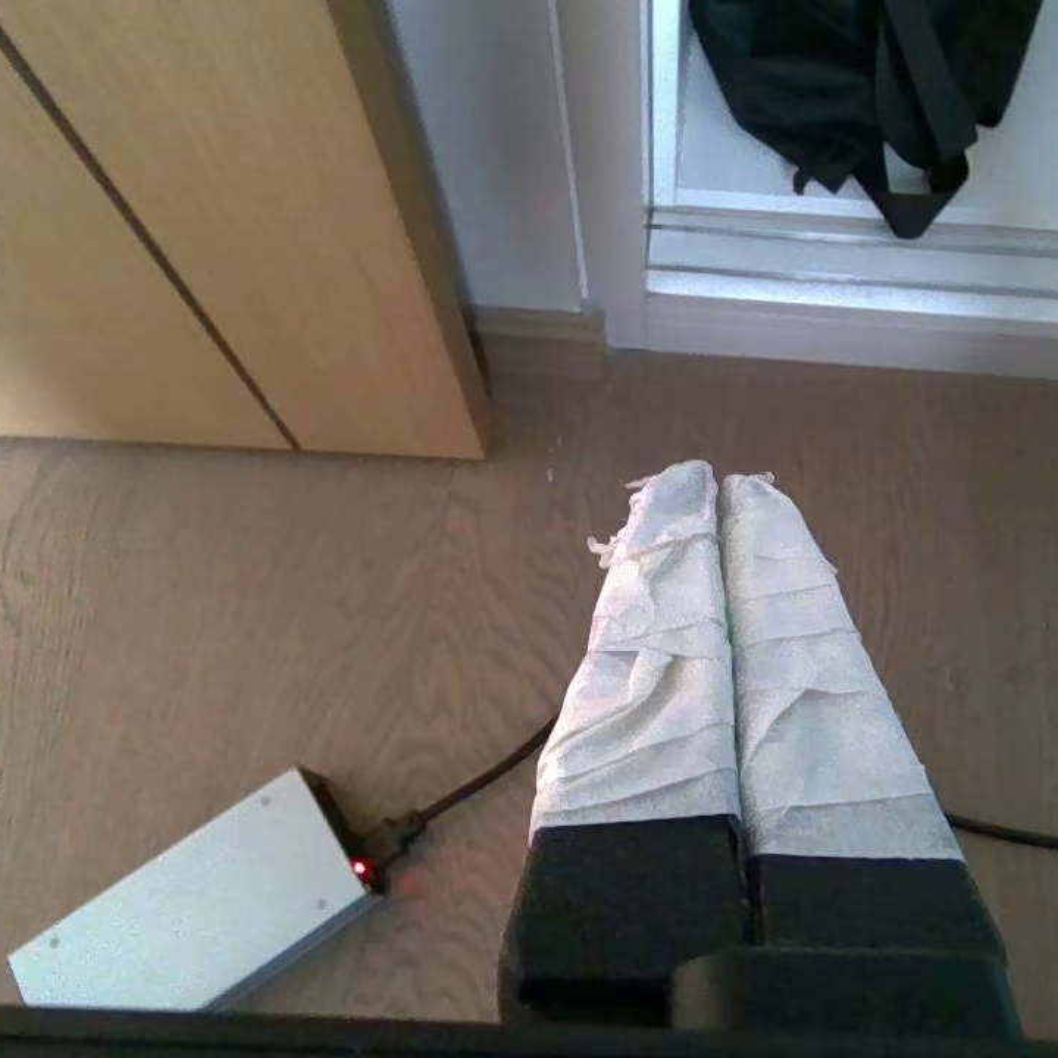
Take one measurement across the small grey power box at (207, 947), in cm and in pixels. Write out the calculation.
Physical size: about 10.6 cm
Edges: (151, 861), (239, 995)
Size in the image = sqrt((239 - 151)^2 + (995 - 861)^2) = 160 px
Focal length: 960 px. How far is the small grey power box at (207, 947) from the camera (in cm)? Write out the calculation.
Distance = focal length * physical size / size in the image = 960 * 10.6 / 160 = 63.6 cm
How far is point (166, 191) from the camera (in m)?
0.503
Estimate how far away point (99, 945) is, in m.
0.604
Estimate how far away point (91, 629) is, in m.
0.743
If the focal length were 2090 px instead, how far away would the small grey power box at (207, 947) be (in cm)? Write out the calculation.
Distance = focal length * physical size / size in the image = 2090 * 10.6 / 160 = 138.5 cm
